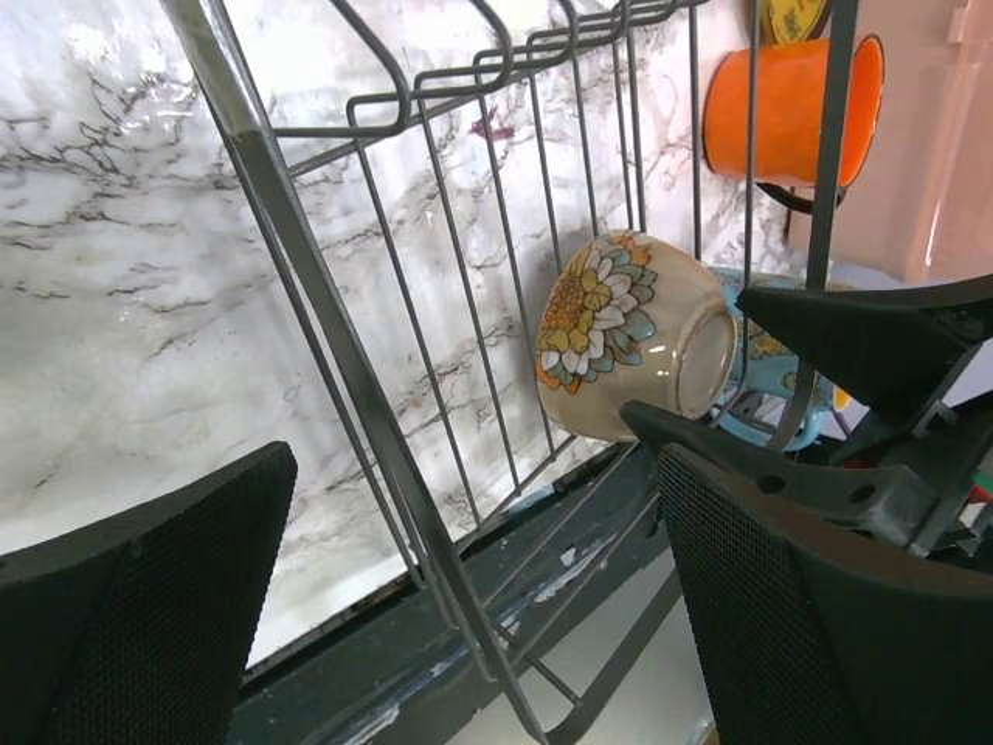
(1) Seen from the wrist camera, if the arm fetches the blue mug at [770, 376] and brings it back to the gripper's starting point, is the trip out a move to the left?
Solution: no
(2) Reading the photo as a north-up map, which of the orange mug at [792, 69] or the blue mug at [770, 376] would you reach first when walking in from its northern edge?
Solution: the orange mug
(3) Reading the photo as a north-up map, which of the blue mug at [770, 376] or the orange mug at [792, 69] would you reach first when walking in from its southern edge?
Solution: the blue mug
